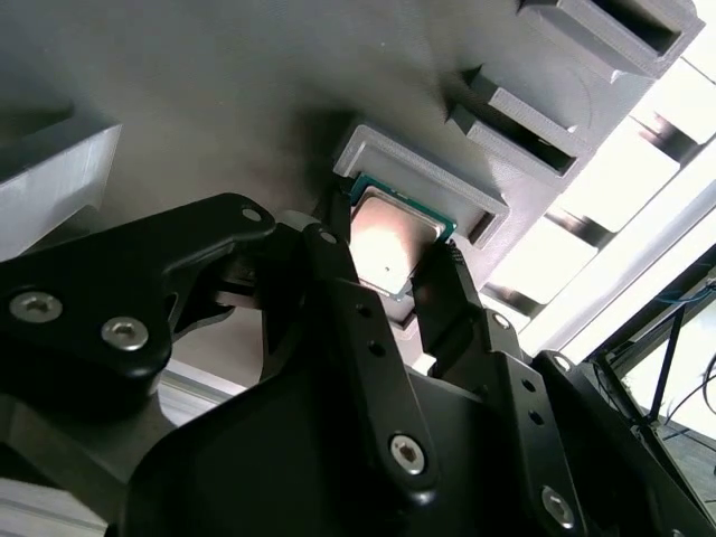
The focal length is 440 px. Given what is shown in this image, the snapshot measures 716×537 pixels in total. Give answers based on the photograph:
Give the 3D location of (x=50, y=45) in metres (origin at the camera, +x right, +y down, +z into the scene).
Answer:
(-0.092, -0.067, 0.132)

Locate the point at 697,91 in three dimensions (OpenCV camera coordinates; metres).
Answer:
(0.111, -0.057, 0.142)

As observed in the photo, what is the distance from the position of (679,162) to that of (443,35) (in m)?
0.10

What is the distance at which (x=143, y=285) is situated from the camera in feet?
0.25

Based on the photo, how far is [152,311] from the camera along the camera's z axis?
72mm

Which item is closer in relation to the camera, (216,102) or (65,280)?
(65,280)

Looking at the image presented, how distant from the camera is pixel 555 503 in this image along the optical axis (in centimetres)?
6.7

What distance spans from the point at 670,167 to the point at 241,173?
0.497 feet

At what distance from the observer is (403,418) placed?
6.9 cm

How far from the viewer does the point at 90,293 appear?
0.229 feet

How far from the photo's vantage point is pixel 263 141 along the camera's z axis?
0.480ft

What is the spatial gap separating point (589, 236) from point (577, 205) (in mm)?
16

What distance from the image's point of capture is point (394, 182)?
142mm

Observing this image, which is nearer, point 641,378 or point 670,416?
point 641,378

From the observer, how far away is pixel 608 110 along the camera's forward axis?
138 millimetres

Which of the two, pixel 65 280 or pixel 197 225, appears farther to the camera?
pixel 197 225

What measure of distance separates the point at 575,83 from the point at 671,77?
3.5 cm
